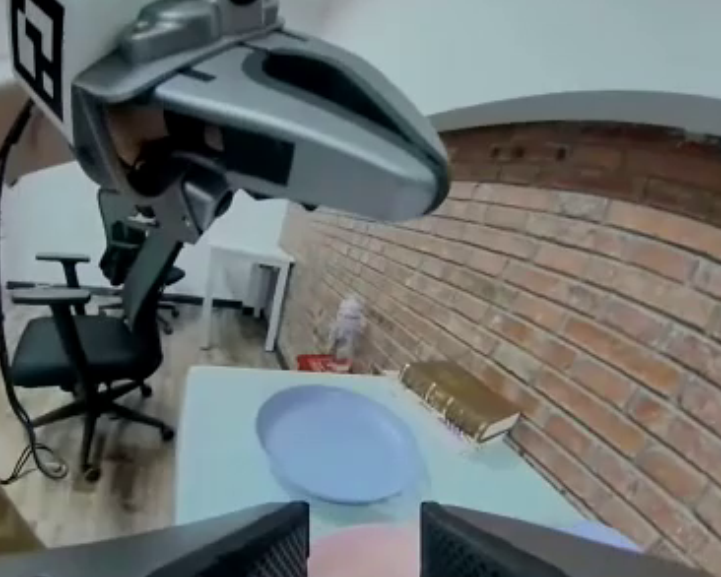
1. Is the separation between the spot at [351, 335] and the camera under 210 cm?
Yep
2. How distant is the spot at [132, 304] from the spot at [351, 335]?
92.1 cm
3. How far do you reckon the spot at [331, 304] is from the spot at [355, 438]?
115.5 cm
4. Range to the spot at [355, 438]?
45.7 cm
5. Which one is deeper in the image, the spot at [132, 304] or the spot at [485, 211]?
The spot at [132, 304]
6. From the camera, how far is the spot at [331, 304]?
159.0 cm
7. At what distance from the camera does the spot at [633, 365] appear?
41.0 cm
